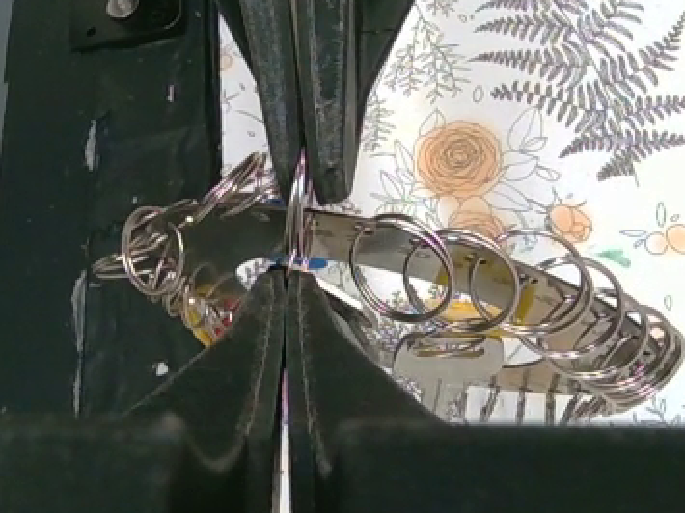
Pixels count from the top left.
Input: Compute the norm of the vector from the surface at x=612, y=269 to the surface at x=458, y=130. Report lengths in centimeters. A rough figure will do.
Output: 9 centimeters
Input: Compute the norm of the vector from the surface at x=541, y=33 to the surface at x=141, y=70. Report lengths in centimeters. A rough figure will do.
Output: 21 centimeters
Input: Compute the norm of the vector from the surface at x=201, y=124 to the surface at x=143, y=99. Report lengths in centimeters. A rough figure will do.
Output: 4 centimeters
